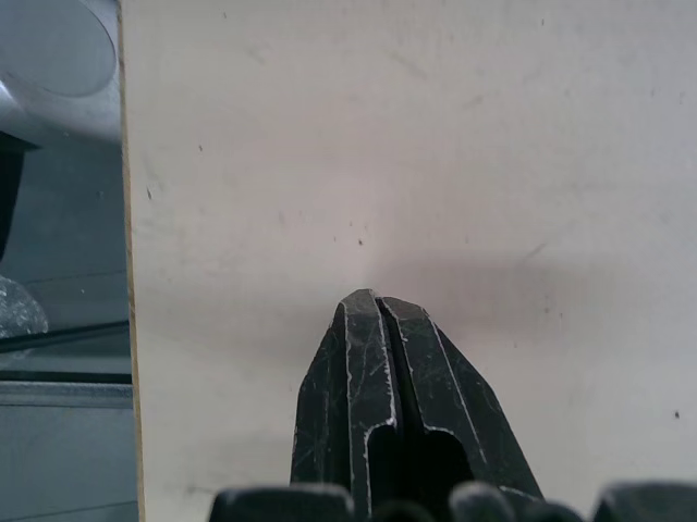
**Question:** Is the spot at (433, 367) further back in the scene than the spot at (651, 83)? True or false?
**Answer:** false

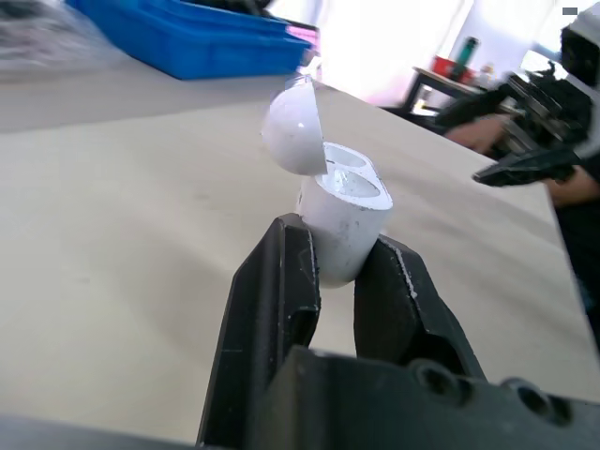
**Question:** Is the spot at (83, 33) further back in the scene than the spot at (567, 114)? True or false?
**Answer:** true

